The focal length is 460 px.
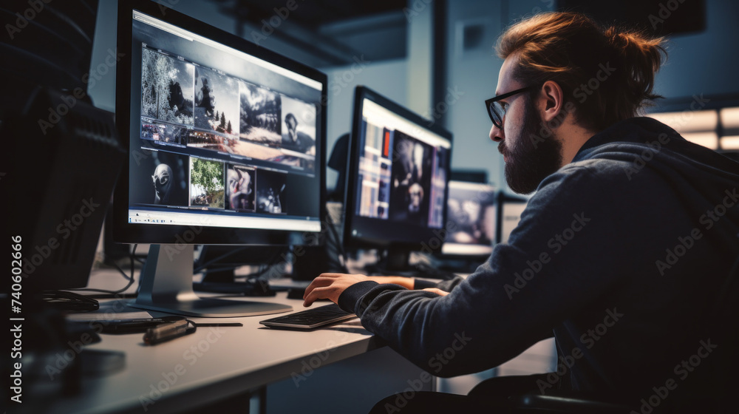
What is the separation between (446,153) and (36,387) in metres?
1.71

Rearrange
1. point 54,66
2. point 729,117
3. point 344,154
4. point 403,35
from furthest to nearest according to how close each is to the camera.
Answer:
point 403,35 → point 729,117 → point 344,154 → point 54,66

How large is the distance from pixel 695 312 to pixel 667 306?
4cm

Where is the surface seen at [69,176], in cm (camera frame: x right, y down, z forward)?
(-30, -3, 46)

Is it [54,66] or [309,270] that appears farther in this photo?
[309,270]

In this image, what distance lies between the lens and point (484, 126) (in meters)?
4.22

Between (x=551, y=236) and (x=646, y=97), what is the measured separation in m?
0.65

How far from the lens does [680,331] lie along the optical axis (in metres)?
0.63

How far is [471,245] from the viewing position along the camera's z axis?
7.77 feet

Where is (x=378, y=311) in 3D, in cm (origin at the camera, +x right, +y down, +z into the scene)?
(1, 17, 73)

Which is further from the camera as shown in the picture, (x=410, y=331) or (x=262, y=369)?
(x=410, y=331)

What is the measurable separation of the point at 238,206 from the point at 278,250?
64 cm

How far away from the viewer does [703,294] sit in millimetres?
639

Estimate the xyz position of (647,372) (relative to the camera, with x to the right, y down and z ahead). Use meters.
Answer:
(0.39, 0.23, 0.64)

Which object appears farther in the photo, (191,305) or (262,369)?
(191,305)

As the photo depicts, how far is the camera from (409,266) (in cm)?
182

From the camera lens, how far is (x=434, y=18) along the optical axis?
14.5 ft

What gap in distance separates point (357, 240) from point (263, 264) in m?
0.41

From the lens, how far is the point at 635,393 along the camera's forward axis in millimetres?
625

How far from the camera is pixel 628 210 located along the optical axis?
64cm

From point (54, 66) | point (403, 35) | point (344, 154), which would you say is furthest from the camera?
point (403, 35)

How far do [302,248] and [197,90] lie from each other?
2.56ft

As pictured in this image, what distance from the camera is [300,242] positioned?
43.5 inches
